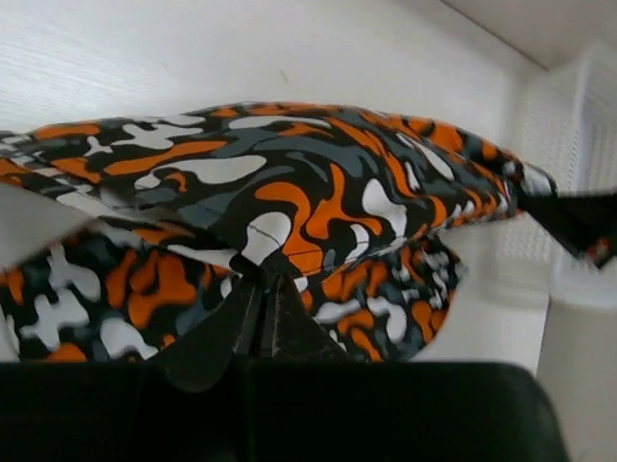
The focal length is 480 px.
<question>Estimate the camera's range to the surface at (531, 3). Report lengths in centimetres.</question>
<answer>Approximately 58.2cm</answer>
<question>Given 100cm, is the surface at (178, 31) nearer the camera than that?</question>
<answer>Yes</answer>
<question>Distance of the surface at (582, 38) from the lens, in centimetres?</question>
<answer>Approximately 64.5cm</answer>
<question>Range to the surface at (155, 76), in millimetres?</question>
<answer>Approximately 414mm</answer>
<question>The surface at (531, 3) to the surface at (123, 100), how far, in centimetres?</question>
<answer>Approximately 49.0cm</answer>
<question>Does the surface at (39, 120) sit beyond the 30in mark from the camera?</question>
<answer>No</answer>
